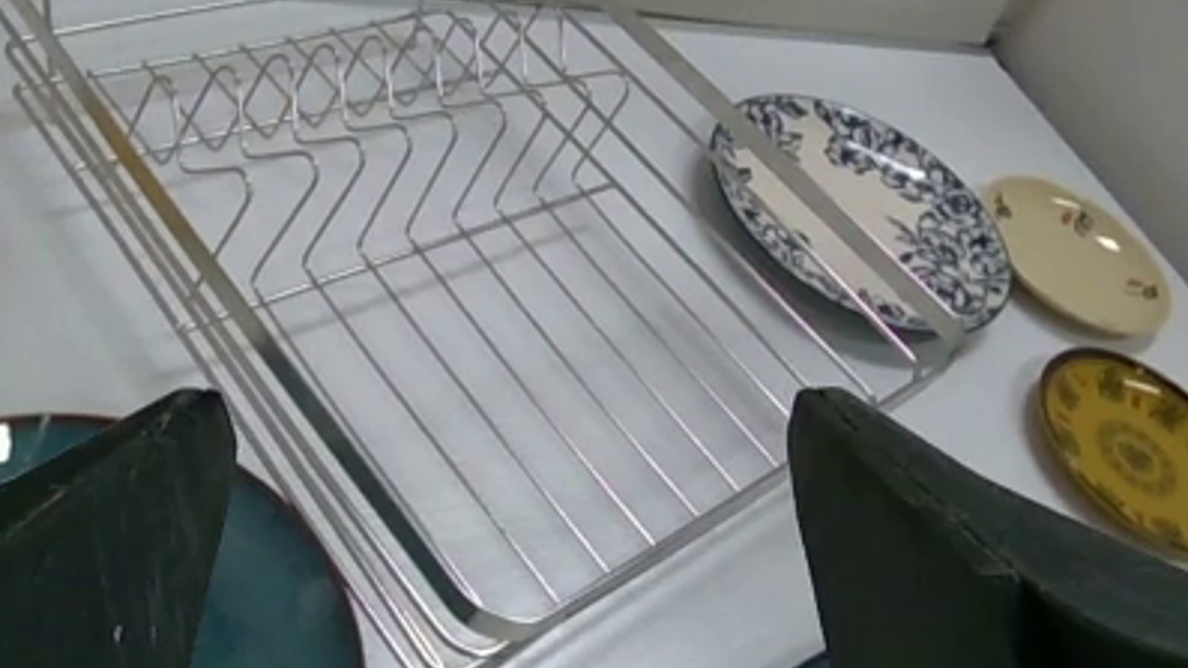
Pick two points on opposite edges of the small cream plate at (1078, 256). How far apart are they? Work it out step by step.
Physical span ≈ 15.4 cm
Edges: (983, 189), (1163, 324)
Span in pixels = √((1163 − 983)² + (324 − 189)²) = 225 px
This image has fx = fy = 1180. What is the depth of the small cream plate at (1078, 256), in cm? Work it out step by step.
Distance = focal length × physical span ÷ span in pixels = 1180 × 15.4 ÷ 225 = 80.8 cm
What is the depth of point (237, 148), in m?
0.636
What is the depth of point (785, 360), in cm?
66.4
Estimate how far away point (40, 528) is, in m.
0.096
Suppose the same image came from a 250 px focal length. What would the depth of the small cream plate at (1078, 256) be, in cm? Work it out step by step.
Distance = focal length × physical span ÷ span in pixels = 250 × 15.4 ÷ 225 = 17.1 cm
